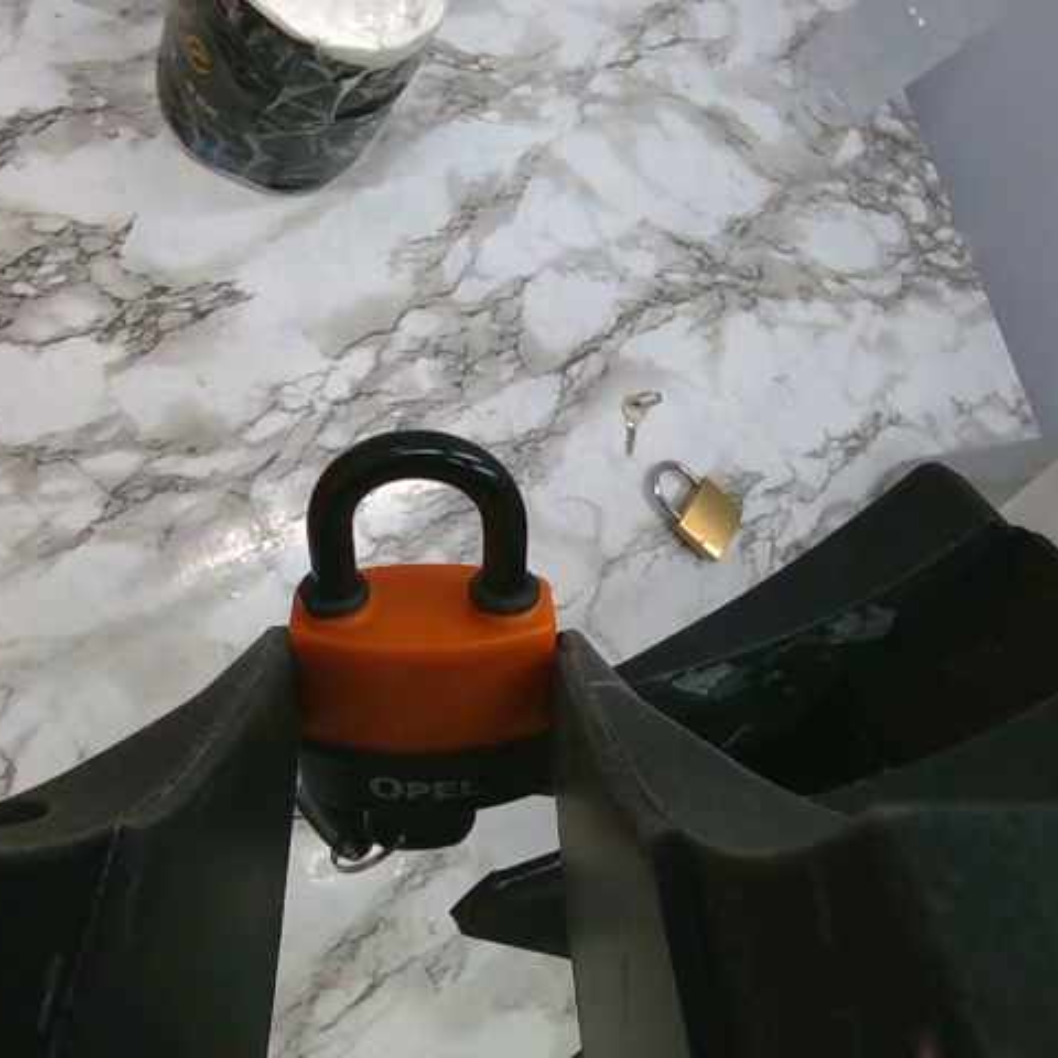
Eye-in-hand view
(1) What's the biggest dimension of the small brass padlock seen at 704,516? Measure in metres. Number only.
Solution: 0.059
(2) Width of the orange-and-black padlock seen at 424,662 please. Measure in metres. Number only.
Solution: 0.041
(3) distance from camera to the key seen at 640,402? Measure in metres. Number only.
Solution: 0.476
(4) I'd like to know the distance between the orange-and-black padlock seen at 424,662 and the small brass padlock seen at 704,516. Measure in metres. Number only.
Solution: 0.368
